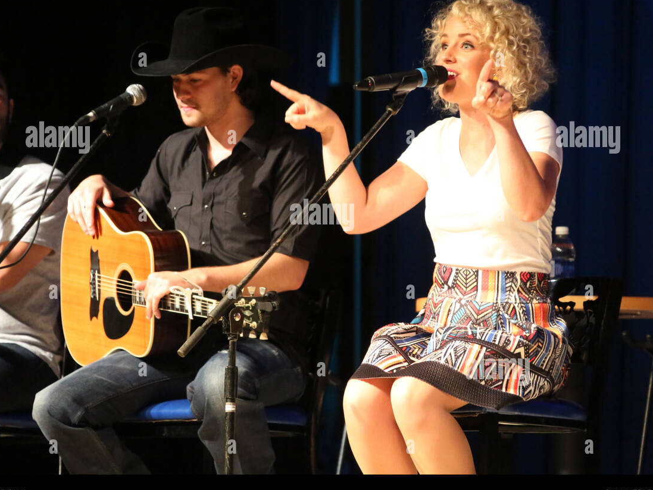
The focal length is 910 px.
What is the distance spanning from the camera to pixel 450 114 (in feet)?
11.0

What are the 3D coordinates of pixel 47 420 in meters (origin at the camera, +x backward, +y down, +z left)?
(-2.76, 0.53, 0.84)

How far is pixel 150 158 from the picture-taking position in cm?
380

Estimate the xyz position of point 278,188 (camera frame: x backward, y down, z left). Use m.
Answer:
(-3.00, -0.19, 0.16)

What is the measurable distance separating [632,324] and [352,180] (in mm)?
1638

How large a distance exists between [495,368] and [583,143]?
5.03 feet

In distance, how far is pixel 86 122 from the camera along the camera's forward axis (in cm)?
255

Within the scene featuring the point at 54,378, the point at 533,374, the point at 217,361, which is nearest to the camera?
the point at 533,374

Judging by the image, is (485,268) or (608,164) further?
(608,164)

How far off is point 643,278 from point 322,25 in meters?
1.64

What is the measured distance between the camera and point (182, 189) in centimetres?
318

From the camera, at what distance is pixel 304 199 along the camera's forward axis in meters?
2.96

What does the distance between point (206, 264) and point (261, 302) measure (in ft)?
2.67

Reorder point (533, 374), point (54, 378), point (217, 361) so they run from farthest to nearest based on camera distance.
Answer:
point (54, 378)
point (217, 361)
point (533, 374)

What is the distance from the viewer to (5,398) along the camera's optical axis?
2984 millimetres

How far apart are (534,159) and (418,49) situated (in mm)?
1400

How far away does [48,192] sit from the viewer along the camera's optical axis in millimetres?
3319

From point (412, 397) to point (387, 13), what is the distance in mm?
2008

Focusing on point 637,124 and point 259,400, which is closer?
point 259,400

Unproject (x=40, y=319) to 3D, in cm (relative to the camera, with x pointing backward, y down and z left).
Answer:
(-328, 27, 103)

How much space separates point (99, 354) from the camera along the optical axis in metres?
3.08

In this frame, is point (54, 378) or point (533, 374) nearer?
point (533, 374)

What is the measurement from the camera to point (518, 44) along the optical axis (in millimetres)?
2572
